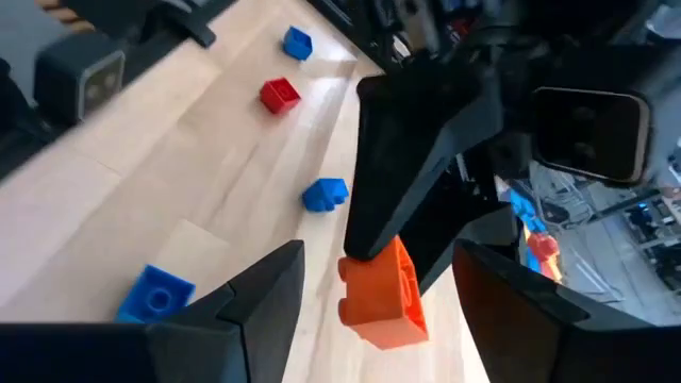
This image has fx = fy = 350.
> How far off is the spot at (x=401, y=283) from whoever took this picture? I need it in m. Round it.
Estimated at 0.11 m.
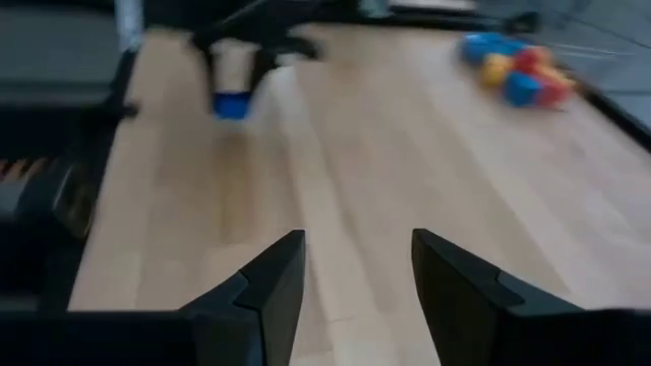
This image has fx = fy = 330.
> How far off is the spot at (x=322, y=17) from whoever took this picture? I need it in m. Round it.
Estimated at 0.63 m.
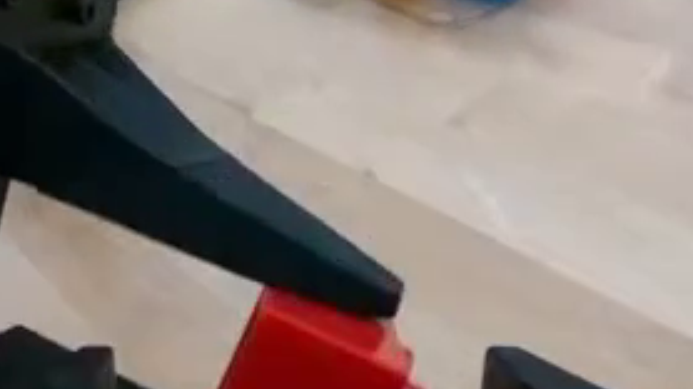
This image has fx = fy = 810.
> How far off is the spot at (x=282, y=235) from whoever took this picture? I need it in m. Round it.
Estimated at 0.11 m.
